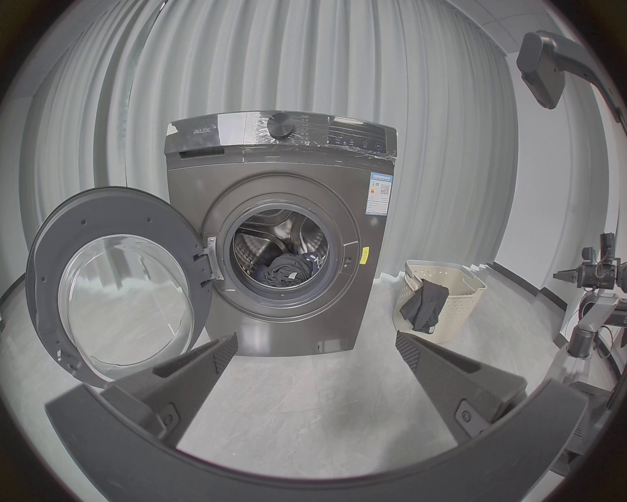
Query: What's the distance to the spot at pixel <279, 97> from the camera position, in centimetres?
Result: 72.3 centimetres
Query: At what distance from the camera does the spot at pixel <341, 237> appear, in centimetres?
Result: 46.3 centimetres
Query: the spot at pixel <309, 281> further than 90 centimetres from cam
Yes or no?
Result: no
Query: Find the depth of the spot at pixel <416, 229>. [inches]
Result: 46.6 inches
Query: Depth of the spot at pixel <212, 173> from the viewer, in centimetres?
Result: 34.3 centimetres
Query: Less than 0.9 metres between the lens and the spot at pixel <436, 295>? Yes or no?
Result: yes
